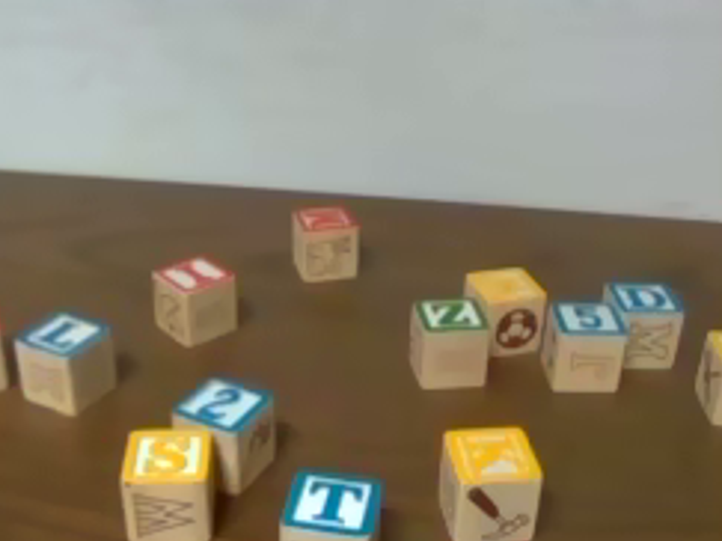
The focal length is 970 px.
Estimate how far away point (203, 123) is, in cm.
61.3
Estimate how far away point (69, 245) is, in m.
0.555
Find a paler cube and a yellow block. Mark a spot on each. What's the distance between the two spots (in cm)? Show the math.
Paler cube: at (328, 521), depth ≈ 31.4 cm
Yellow block: at (494, 459), depth ≈ 34.7 cm
Offset across the image ≈ 6.2 cm
Depth offset = 34.7 - 31.4 = 3.3 cm
Distance = √(offset across the image² + depth offset²) = √(6.2² + 3.3²) = 7.0 cm
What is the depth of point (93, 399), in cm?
42.0
